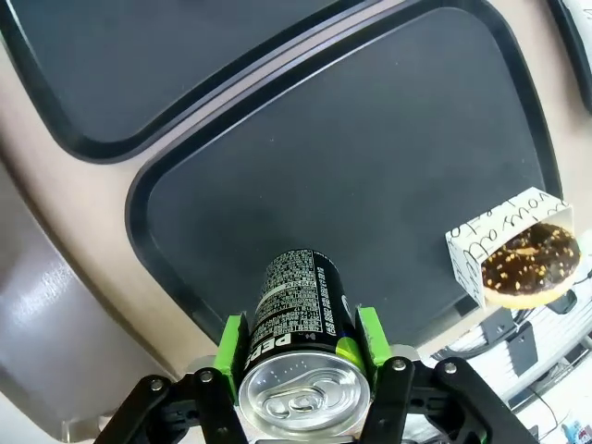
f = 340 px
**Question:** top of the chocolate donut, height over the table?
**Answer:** Its top is 9.5 cm up.

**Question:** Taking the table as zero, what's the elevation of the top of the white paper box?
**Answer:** Its top is 5.0 cm up.

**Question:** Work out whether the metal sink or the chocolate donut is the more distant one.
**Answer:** It would be the metal sink.

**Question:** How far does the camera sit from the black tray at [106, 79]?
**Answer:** Roughly 19.4 cm from the viewpoint.

